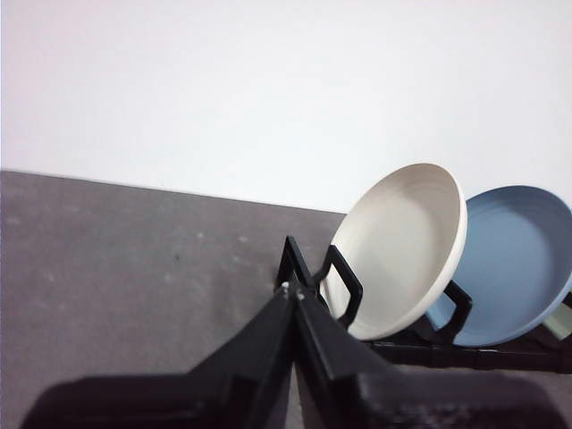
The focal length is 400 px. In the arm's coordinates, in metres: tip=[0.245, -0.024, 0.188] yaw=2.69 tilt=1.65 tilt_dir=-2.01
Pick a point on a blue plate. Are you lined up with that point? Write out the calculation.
Blue plate: pixel (515, 265)
Spot straight below the gripper: below the picture
Error right in the picture ≈ 0.259 m
Error up in the picture ≈ 0.301 m
Picture right, in the arm's axes = (cos(yaw), sin(yaw)) = (cos(2.69), sin(2.69)) = (-0.900, 0.436)
Picture up, in the arm's axes = (-sin(yaw), cos(yaw)) = (-0.436, -0.900)
Move = error right * picture right + error up * picture up = 0.259 * (-0.900, 0.436) + 0.301 * (-0.436, -0.900) = (-0.364, -0.158) m
New position = tip + move = (0.245, -0.024) + (-0.364, -0.158) = (-0.119, -0.182) m
Distance to move = sqrt((-0.364)^2 + (-0.158)^2) = 0.397 m
Lined up (within 0.02 m)? 0.397 >= 0.02, so no
